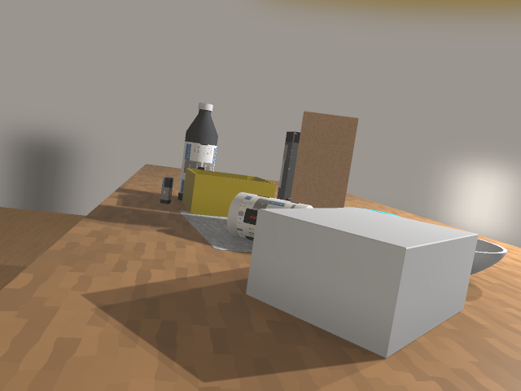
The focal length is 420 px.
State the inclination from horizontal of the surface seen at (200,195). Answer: 90°
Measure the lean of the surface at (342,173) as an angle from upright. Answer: 0°
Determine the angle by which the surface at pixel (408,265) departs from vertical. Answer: 0°
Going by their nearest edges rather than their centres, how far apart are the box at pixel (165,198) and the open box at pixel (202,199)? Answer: 2.5 cm
